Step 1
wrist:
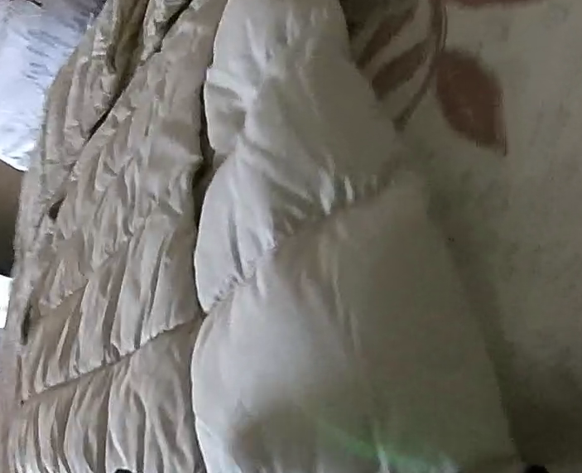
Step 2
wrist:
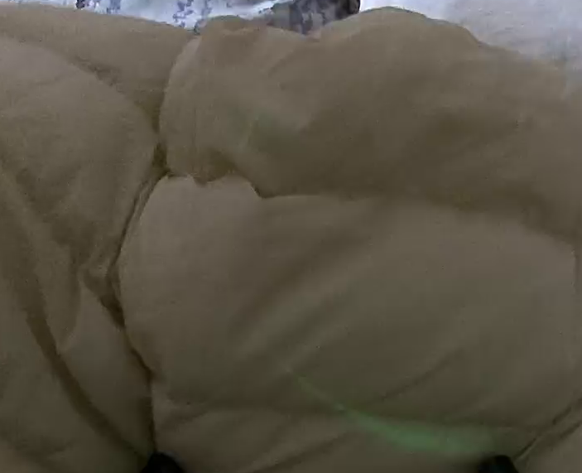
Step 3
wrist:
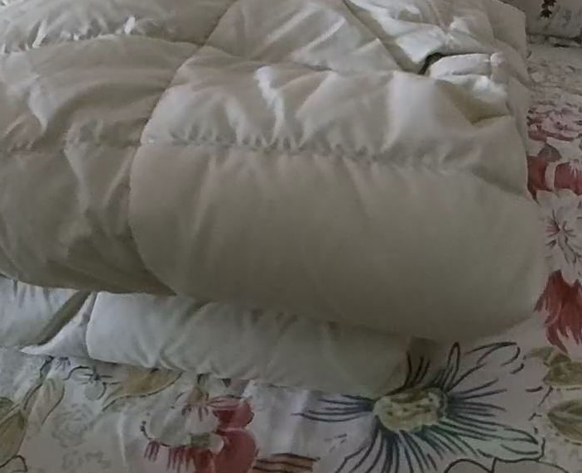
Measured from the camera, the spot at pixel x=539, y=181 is 0.21 meters away.
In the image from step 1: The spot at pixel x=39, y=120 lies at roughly 0.71 meters from the camera.
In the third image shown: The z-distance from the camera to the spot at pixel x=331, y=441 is 0.13 meters.
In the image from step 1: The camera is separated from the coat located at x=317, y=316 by 0.10 meters.
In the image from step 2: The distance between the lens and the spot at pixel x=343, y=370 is 0.09 meters.
